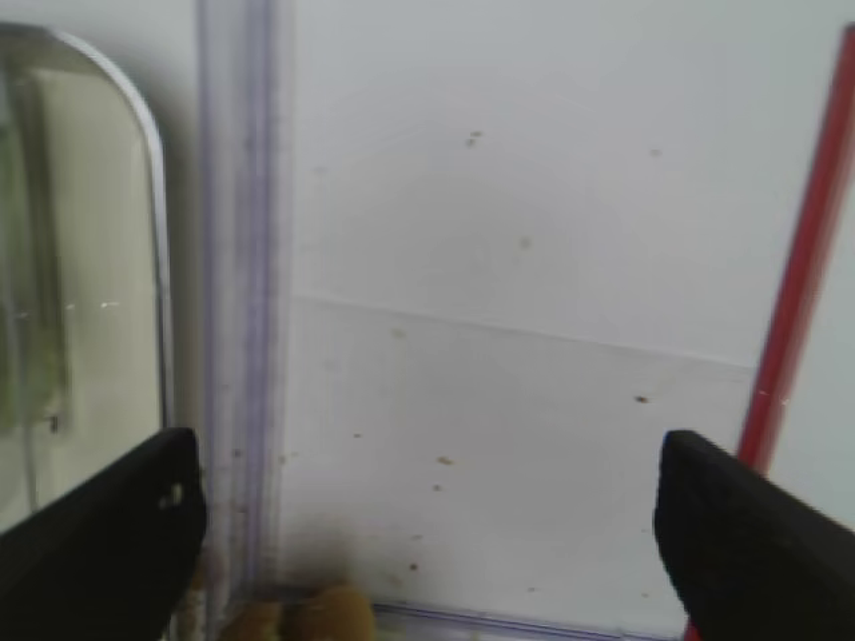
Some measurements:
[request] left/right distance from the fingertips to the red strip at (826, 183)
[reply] 117 millimetres right
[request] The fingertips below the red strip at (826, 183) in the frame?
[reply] Yes
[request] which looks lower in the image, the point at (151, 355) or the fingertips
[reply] The fingertips
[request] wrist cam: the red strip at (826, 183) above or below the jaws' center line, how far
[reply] 35 millimetres up
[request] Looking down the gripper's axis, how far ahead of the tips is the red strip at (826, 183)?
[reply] Around 94 millimetres
